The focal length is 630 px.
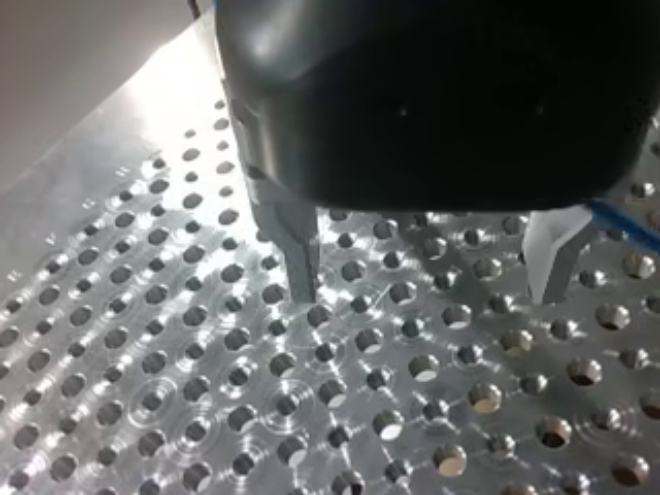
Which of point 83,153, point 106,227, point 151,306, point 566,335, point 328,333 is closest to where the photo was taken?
point 566,335

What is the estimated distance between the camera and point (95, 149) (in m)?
0.293

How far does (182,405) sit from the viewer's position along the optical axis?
19.8 centimetres

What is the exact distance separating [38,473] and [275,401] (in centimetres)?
7.6

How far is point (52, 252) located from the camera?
25.8 centimetres

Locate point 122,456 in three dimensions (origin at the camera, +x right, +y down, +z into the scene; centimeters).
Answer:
(-6.2, 6.3, 19.3)

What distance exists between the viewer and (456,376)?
0.588ft

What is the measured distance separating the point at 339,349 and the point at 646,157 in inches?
4.83

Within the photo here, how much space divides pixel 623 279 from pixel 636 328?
0.68 inches

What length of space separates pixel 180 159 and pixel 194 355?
10.0 cm

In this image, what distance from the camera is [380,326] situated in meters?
0.197

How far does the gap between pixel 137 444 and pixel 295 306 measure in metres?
0.064

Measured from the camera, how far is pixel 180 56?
12.76 inches

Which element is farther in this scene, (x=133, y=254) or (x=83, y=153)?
(x=83, y=153)

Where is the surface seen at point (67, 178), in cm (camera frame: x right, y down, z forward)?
(-11.4, -3.0, 28.5)

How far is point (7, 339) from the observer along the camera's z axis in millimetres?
236

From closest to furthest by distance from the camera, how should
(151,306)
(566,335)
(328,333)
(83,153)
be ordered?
1. (566,335)
2. (328,333)
3. (151,306)
4. (83,153)

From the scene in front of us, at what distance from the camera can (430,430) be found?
171mm

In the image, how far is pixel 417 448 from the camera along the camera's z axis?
0.169 meters

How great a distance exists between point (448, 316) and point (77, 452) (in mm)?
122

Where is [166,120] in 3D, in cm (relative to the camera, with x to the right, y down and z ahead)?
(-7.4, -5.7, 29.4)

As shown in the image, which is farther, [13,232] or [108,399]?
[13,232]

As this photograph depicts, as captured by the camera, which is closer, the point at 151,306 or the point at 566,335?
the point at 566,335
